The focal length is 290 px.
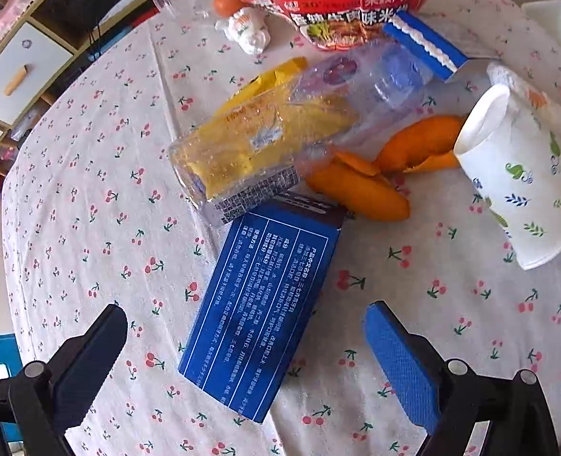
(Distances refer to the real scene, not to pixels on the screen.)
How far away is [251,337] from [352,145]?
0.133m

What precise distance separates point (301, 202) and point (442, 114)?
0.125 meters

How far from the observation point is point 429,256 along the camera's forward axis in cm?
16.5

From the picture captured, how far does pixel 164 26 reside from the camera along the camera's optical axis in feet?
0.895

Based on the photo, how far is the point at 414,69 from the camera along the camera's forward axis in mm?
152

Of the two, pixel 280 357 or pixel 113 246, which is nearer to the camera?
pixel 280 357

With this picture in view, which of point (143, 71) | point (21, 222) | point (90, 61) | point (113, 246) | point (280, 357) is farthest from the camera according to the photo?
point (90, 61)

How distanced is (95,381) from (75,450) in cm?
29.8

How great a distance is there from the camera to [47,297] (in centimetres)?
24.7

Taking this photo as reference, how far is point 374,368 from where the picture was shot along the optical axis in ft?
0.524

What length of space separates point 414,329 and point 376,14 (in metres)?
0.200

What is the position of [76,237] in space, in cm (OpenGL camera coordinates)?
(-20.5, -1.0, -24.5)

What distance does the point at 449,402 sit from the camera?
0.184 feet

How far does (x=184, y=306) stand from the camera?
0.197 meters

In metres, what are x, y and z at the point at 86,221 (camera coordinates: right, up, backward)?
(-0.191, 0.006, -0.244)

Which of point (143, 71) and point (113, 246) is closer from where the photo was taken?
point (113, 246)

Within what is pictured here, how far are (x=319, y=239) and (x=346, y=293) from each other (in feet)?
0.163

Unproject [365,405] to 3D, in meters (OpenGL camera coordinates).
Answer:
(0.056, -0.110, -0.155)

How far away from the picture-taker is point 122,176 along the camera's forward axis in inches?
9.39

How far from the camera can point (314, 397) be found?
0.162m

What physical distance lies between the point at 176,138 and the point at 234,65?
0.085m

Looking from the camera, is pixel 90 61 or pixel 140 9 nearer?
pixel 140 9

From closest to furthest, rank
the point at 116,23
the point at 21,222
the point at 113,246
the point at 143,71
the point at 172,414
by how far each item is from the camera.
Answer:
the point at 172,414, the point at 113,246, the point at 143,71, the point at 21,222, the point at 116,23
